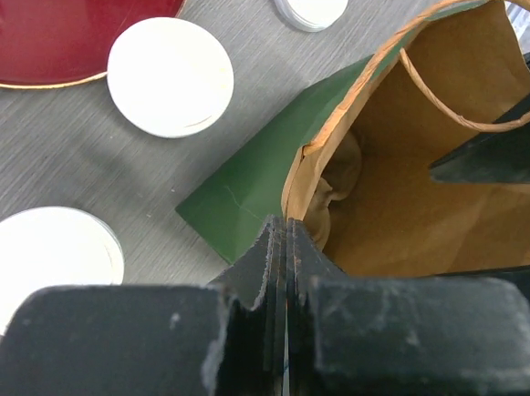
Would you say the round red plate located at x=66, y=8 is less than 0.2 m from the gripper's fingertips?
no
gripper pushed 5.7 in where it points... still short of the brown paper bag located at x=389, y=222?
no
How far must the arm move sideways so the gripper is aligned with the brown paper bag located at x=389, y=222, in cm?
right by 9.1 cm
